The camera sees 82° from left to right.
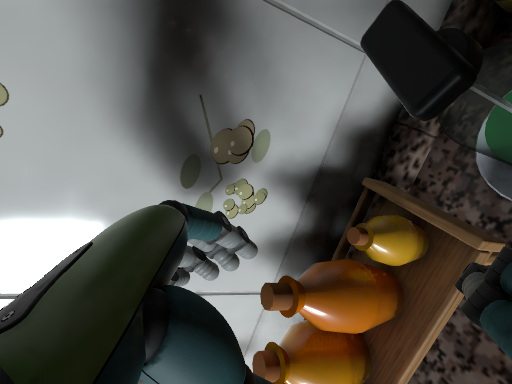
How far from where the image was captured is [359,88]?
0.275 m

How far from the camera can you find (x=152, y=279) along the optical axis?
95 mm

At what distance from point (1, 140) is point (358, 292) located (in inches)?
10.42

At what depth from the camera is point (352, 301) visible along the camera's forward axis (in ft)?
0.709

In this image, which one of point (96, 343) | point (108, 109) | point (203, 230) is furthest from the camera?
point (108, 109)

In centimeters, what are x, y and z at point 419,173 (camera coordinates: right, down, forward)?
(18.1, -2.1, 32.7)

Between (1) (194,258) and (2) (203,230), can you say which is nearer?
(2) (203,230)

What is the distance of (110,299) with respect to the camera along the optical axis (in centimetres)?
7.9

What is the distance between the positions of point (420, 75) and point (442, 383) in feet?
0.998

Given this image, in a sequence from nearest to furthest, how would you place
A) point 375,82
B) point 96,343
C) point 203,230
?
1. point 96,343
2. point 203,230
3. point 375,82

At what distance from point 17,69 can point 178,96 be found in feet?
0.314

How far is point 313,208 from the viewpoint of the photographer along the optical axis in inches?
12.36

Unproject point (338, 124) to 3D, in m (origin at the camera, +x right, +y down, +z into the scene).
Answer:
(0.080, -0.065, 0.284)

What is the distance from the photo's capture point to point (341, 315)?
0.701 feet

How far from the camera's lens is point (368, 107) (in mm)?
288

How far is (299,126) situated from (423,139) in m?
0.141

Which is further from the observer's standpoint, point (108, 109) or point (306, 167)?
point (306, 167)

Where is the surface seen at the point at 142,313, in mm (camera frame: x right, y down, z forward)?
(-33, 35, 85)

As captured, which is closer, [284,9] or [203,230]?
[203,230]

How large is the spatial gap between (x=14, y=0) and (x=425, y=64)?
0.702ft

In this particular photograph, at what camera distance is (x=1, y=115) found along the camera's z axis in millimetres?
184

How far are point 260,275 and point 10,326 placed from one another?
0.885 ft

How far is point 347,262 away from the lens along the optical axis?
24.3 centimetres
